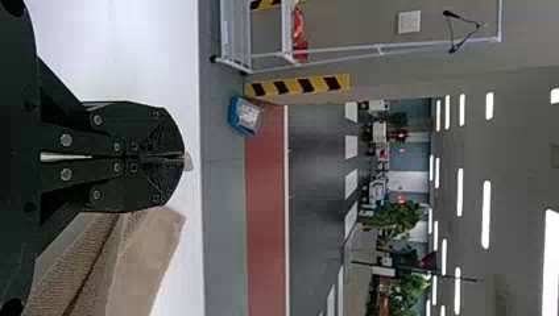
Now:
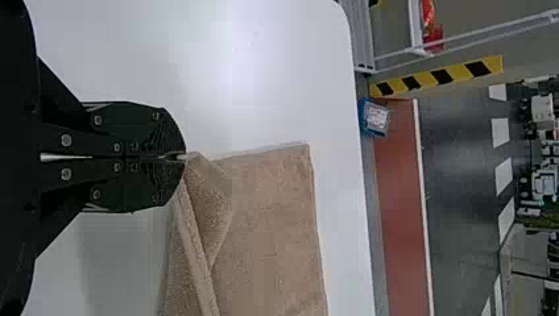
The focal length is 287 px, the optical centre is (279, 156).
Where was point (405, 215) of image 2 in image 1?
[269, 212]
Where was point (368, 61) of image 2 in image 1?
[245, 58]
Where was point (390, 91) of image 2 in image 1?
[263, 92]
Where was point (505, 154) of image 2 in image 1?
[353, 166]
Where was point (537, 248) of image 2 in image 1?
[369, 242]
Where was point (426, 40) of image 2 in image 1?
[294, 48]
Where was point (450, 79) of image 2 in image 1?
[312, 89]
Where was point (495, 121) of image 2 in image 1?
[348, 138]
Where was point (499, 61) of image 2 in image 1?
[347, 79]
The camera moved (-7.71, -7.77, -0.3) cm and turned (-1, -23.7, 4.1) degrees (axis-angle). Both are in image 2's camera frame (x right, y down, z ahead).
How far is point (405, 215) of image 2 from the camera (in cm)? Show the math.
Same point in image 1: (269, 212)
Lens distortion: small
Corrected for the turn = (269, 212) rotated by (1, 23.7, -4.1) degrees = (397, 207)
Shift in x = 397 − 405 = -8 px, too small to triangulate
Depth ≈ 255.3 cm
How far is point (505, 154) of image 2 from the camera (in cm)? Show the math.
Same point in image 1: (353, 166)
Lens distortion: small
Corrected for the turn = (353, 166) rotated by (1, 23.7, -4.1) degrees = (505, 151)
Shift in y = 151 − 154 = -3 px, too small to triangulate
Depth ≈ 625.9 cm
